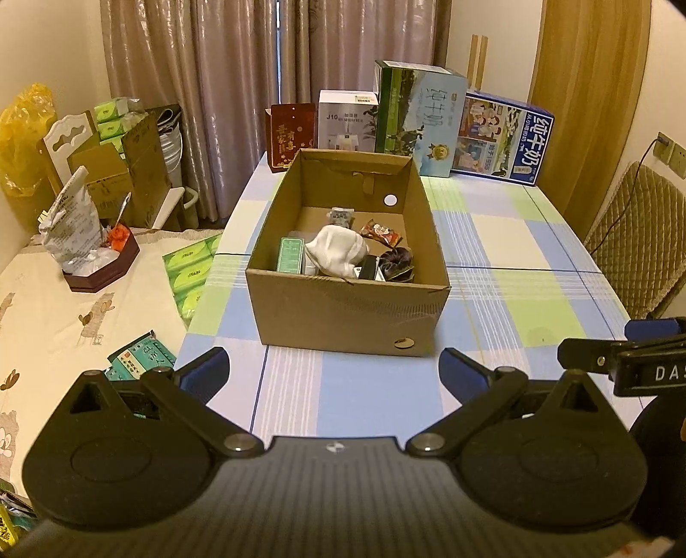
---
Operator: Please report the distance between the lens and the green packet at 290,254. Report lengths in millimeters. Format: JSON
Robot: {"answer_mm": 413}
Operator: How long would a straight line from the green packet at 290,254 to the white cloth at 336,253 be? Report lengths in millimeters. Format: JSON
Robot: {"answer_mm": 85}
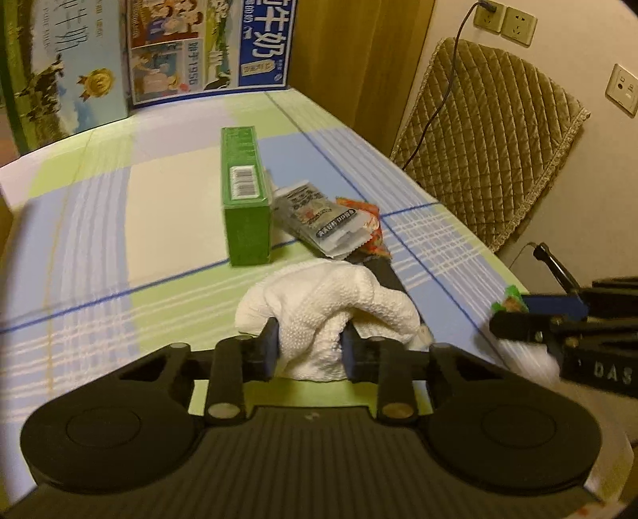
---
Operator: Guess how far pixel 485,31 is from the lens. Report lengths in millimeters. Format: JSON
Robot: {"answer_mm": 494}
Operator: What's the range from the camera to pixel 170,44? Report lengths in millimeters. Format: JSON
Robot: {"answer_mm": 339}
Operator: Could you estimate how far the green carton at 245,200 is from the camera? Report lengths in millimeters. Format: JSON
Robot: {"answer_mm": 177}
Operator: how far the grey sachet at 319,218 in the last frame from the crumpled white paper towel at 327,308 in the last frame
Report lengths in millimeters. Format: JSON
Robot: {"answer_mm": 95}
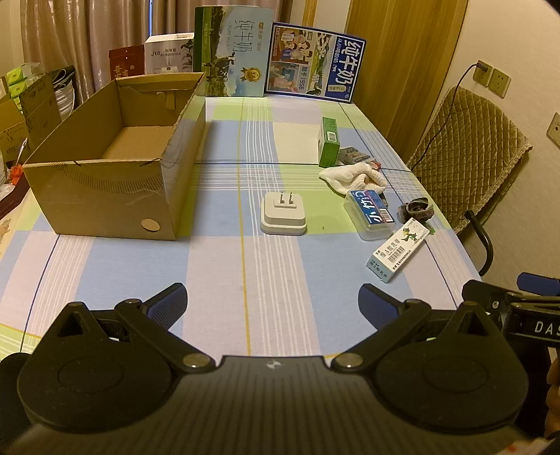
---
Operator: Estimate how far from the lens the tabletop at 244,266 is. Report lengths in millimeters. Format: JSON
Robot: {"answer_mm": 321}
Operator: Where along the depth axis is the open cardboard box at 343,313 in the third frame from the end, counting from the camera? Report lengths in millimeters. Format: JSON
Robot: {"answer_mm": 345}
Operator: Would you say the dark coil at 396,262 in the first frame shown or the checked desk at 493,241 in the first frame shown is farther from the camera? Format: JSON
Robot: {"answer": "checked desk"}
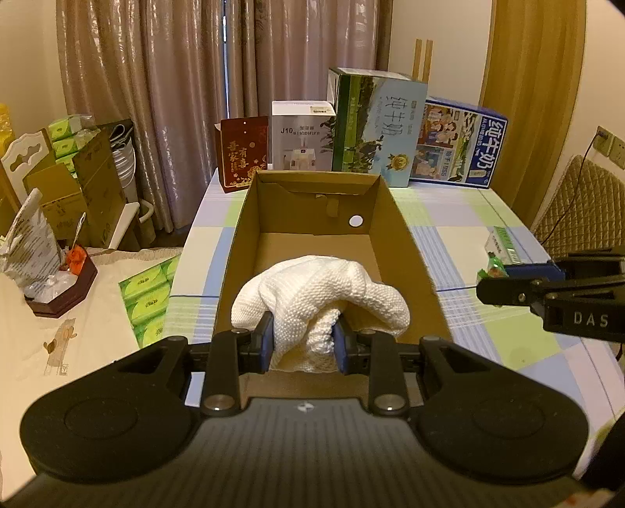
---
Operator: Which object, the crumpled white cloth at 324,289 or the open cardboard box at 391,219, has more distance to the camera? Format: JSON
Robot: {"answer": "open cardboard box"}
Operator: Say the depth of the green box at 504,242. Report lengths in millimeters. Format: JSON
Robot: {"answer_mm": 458}
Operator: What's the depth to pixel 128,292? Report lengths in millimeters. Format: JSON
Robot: {"answer_mm": 636}
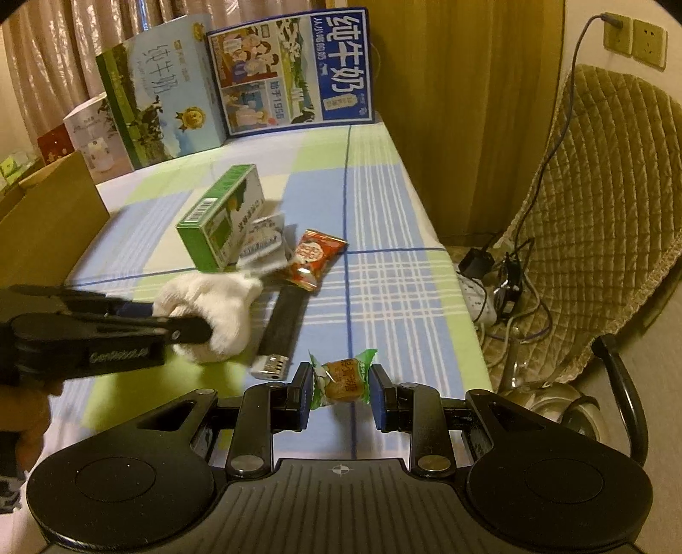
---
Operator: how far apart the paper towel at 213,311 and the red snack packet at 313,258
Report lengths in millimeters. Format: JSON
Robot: {"answer_mm": 104}
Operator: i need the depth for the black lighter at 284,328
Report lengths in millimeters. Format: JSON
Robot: {"answer_mm": 233}
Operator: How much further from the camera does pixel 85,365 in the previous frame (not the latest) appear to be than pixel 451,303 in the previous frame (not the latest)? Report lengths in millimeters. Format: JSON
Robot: {"answer_mm": 120}
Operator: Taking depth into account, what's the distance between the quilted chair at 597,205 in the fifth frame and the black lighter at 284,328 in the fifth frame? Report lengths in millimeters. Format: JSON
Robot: {"answer_mm": 595}
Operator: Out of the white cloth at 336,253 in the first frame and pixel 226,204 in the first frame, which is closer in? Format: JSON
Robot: {"answer": "white cloth at 336,253 in the first frame"}
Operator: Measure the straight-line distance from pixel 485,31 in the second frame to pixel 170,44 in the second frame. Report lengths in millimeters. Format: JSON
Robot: {"answer_mm": 717}
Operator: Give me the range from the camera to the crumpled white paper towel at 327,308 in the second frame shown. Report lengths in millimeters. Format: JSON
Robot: {"answer_mm": 134}
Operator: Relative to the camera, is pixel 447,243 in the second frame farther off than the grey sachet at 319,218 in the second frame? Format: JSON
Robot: {"answer": true}
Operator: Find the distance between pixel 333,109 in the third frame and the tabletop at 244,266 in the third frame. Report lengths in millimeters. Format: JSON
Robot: {"answer_mm": 587}
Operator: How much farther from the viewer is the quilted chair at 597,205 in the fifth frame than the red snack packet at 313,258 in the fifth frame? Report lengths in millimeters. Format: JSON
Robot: {"answer_mm": 169}
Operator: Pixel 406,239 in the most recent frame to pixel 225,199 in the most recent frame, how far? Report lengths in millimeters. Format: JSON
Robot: {"answer_mm": 175}
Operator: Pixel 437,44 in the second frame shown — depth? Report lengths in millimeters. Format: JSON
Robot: {"answer_mm": 582}
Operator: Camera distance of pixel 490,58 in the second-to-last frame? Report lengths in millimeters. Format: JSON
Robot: {"answer_mm": 570}
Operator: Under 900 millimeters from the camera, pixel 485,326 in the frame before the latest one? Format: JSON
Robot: {"answer": true}
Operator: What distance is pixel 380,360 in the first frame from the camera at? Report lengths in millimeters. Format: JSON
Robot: {"answer_mm": 394}
